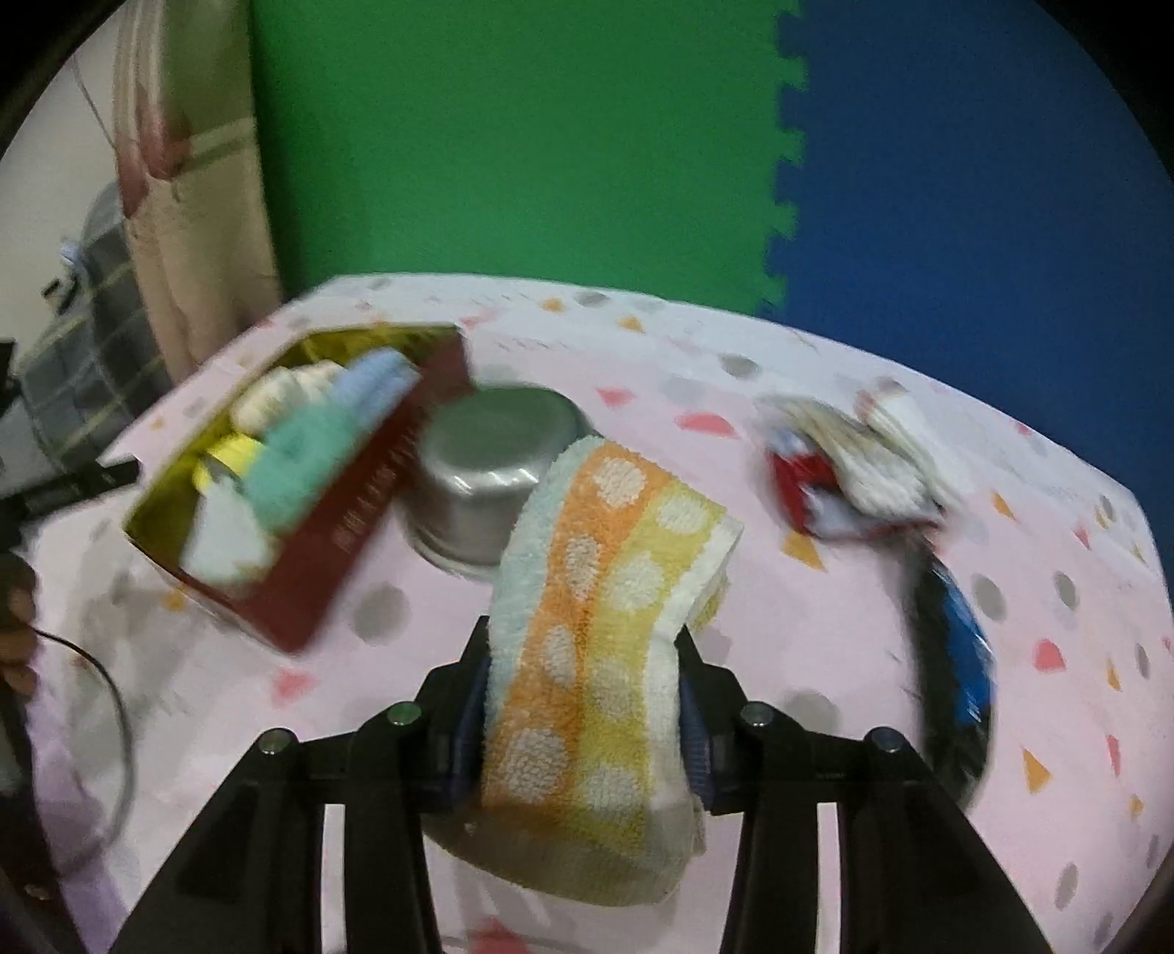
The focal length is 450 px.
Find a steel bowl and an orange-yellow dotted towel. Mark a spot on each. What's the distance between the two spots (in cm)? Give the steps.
Steel bowl: pixel (486, 448), depth ~ 21.5 cm
Orange-yellow dotted towel: pixel (617, 555), depth ~ 11.9 cm
Difference across the image ~ 6.8 cm
Depth difference = 21.5 - 11.9 = 9.6 cm
Total distance = sqrt(difference across the image**2 + depth difference**2) = sqrt(6.8**2 + 9.6**2) = 11.8 cm
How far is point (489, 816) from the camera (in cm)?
7.4
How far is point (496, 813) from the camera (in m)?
0.07
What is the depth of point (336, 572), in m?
0.20
